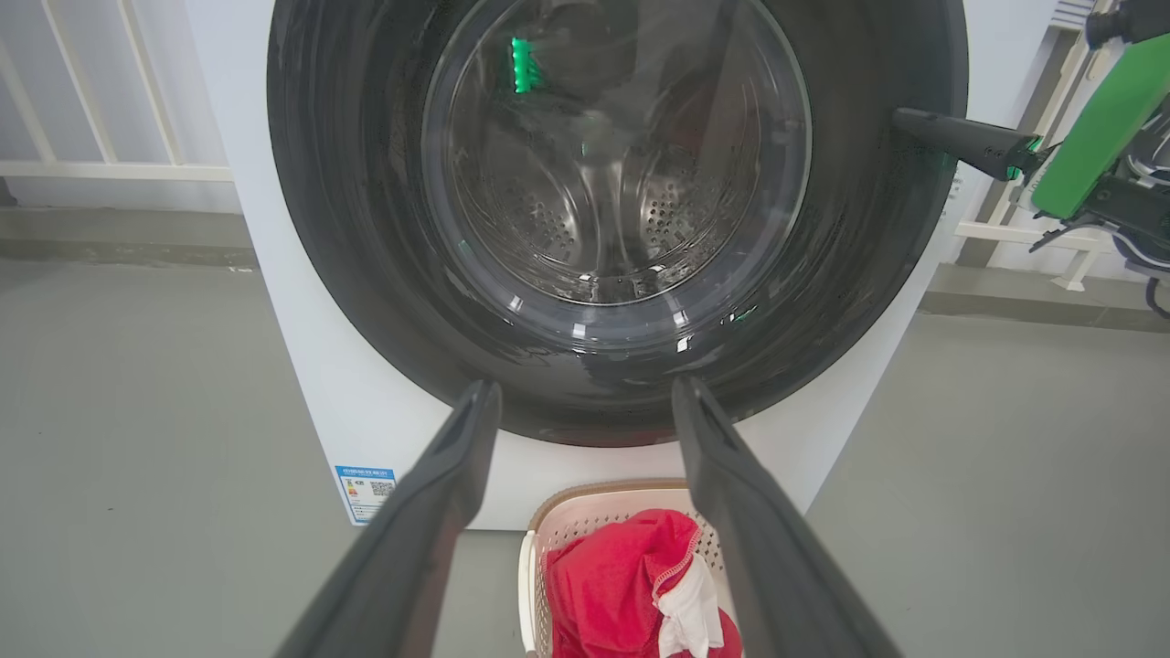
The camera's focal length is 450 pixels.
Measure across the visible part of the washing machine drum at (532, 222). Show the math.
Real size ≈ 46.3 cm
Edge pixels: (294, 222), (935, 222)
Apparent size = 935 - 294 = 641 px
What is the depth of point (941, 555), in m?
0.59
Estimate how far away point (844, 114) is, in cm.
29.6
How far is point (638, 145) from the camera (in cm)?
35.9
